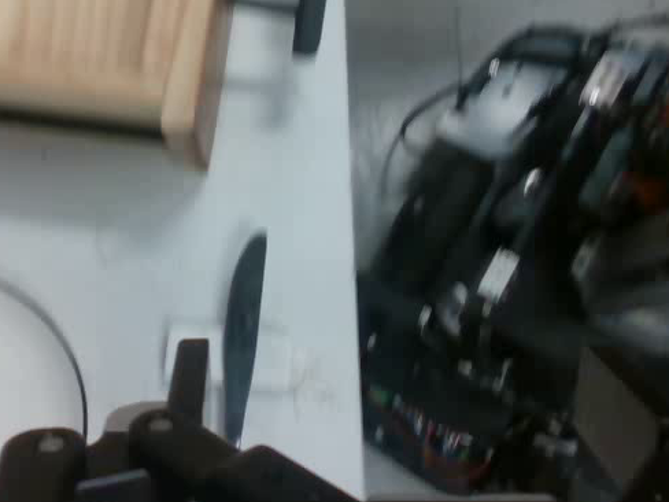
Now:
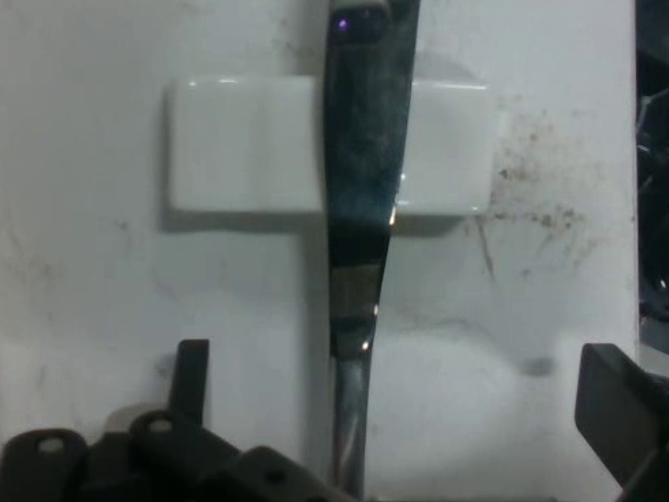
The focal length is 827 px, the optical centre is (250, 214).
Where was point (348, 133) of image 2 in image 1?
[230, 353]
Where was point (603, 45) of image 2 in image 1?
[343, 327]
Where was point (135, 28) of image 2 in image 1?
[153, 305]
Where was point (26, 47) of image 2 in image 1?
[110, 310]
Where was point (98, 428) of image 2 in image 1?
hidden
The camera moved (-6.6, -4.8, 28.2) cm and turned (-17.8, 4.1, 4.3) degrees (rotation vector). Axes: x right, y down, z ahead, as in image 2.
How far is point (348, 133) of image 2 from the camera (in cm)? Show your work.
Same point in image 1: (230, 353)
Lens distortion: small
Corrected for the turn = (230, 353) rotated by (17.8, -4.1, -4.3) degrees = (171, 97)
Shift in x = 171 - 348 = -177 px
Pixels from centre = 171 - 250 = -79 px
Depth = (focal length * move right - pixels from centre * move ahead) / shift = (827 * (-6.6) - (-79) * 28.2) / (-177) = (-5458.2 - (-2227.8)) / (-177) = -3230.4 / (-177) = 18.3 cm
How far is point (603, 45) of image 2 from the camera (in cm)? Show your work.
Same point in image 1: (343, 327)
Lens distortion: small
Corrected for the turn = (343, 327) rotated by (17.8, -4.1, -4.3) degrees = (282, 63)
Shift in x = 282 - 603 = -321 px
Pixels from centre = 282 - 250 = 32 px
Depth = (focal length * move right - pixels from centre * move ahead) / shift = (827 * (-6.6) - 32 * 28.2) / (-321) = (-5458.2 - 902.4) / (-321) = -6360.6 / (-321) = 19.8 cm
